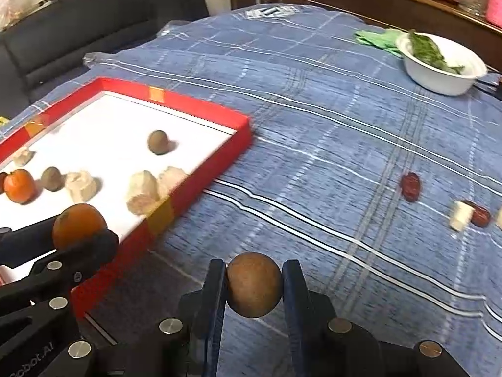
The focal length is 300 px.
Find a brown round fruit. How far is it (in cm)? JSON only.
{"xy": [255, 290], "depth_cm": 10.3}
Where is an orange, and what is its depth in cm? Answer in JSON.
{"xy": [79, 225], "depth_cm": 13.8}
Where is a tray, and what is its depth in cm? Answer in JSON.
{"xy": [203, 106], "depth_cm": 29.5}
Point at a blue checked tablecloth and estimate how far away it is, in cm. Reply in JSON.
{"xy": [354, 123], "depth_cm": 30.3}
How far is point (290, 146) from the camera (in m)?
0.280
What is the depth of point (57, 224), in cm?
13.5
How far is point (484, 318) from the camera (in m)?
0.152
